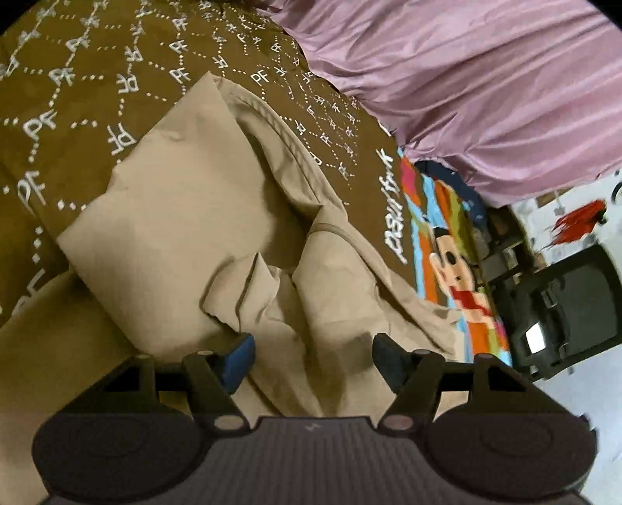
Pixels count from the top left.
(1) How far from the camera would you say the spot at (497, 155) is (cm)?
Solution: About 113.4 centimeters.
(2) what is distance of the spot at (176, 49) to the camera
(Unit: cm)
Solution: 25.4 centimeters or so.
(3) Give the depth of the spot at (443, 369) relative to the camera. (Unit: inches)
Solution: Roughly 3.5 inches.
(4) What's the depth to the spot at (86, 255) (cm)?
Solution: The camera is 10.2 centimeters from the spot at (86, 255).
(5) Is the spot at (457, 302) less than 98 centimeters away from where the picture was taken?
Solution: yes
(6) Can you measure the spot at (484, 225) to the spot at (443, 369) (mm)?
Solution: Roughly 1380 millimeters.
